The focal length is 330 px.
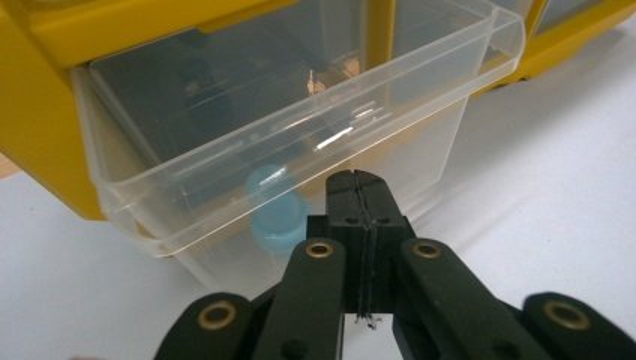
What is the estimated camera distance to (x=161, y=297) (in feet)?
0.523

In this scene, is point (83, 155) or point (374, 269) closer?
point (374, 269)

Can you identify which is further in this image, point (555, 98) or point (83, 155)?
point (555, 98)

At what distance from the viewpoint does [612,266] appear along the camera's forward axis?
151 mm

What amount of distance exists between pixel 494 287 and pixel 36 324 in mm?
218

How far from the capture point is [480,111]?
0.223m

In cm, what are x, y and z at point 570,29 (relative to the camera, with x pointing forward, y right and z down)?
(23.1, 18.0, -10.8)

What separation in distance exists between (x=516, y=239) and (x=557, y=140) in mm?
83

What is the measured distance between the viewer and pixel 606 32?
0.886 feet

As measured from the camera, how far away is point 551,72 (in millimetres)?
243

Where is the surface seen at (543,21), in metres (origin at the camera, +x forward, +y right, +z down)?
(0.223, 0.156, -0.110)

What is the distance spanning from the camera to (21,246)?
0.608ft

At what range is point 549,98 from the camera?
0.226 metres

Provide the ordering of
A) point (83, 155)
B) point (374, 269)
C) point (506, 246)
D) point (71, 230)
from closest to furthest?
point (374, 269)
point (83, 155)
point (506, 246)
point (71, 230)

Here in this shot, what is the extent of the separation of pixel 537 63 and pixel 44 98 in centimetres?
27.3

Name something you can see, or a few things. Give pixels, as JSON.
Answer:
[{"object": "pale blue cap", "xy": [276, 215]}]

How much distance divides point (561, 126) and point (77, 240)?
0.996ft

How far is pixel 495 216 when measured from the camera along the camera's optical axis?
0.563ft
